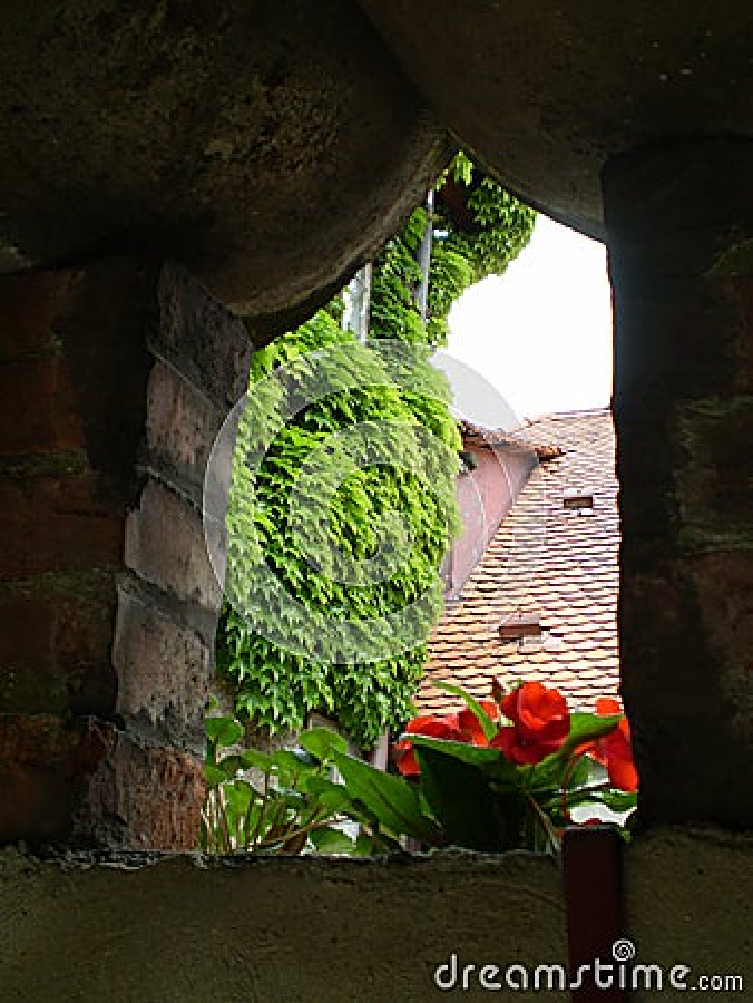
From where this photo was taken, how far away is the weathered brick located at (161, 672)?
63.9 in.
